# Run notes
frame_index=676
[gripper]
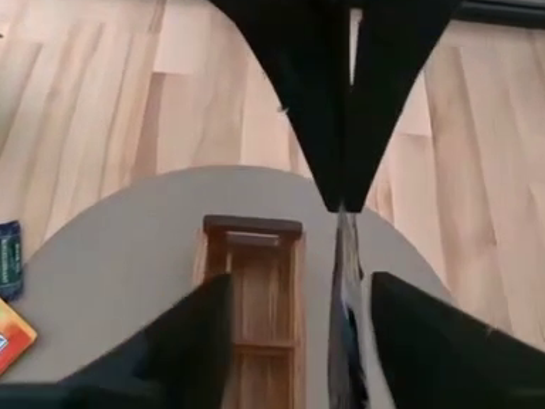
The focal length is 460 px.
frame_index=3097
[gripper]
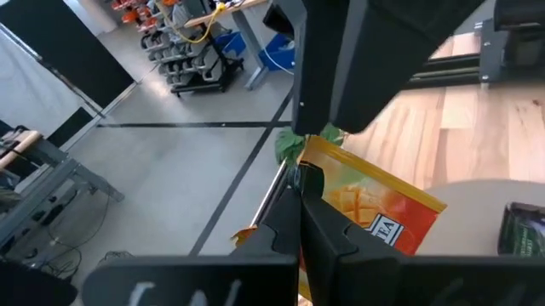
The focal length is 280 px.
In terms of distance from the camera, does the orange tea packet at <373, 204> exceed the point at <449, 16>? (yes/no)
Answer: Yes.
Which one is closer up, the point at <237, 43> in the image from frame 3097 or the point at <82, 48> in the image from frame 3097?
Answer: point at <237, 43> in the image from frame 3097
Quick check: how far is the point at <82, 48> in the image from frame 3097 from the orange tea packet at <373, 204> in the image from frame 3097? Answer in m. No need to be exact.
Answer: 5.10
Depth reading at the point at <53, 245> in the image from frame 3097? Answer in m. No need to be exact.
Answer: 2.35
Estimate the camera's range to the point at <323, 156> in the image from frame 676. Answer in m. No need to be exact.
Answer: 0.12
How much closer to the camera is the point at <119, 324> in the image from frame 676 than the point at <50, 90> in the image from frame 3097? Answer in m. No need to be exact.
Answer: 3.44
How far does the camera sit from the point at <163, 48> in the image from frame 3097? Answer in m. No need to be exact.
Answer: 2.90
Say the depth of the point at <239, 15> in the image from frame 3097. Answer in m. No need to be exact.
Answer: 2.61
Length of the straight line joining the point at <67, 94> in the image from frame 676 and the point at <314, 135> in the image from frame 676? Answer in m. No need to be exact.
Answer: 0.39
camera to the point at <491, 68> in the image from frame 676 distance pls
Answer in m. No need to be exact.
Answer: 0.51
